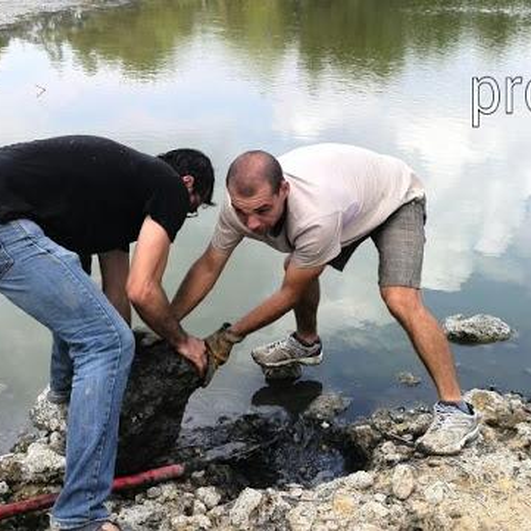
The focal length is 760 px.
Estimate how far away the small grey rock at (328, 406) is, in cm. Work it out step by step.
Edge pixels: (303, 414), (351, 399)
Real size ≈ 30.8 cm
Size in the image = √((351 - 303)² + (414 - 399)²) = 50 px
Distance from the camera = focal length · real size / size in the image = 760 · 30.8 / 50 = 468.2 cm
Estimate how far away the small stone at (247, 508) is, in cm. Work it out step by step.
Edge pixels: (256, 489), (235, 525)
Real size ≈ 19.5 cm
Size in the image = √((256 - 235)² + (525 - 489)²) = 42 px
Distance from the camera = focal length · real size / size in the image = 760 · 19.5 / 42 = 352.9 cm
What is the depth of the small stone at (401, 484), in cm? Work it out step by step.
Edge pixels: (402, 463), (402, 500)
Real size ≈ 17.1 cm
Size in the image = 500 - 463 = 37 px
Distance from the camera = focal length · real size / size in the image = 760 · 17.1 / 37 = 351.2 cm
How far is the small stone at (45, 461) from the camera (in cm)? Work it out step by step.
Edge pixels: (19, 461), (65, 461)
Real size ≈ 23.7 cm
Size in the image = 65 - 19 = 46 px
Distance from the camera = focal length · real size / size in the image = 760 · 23.7 / 46 = 391.6 cm
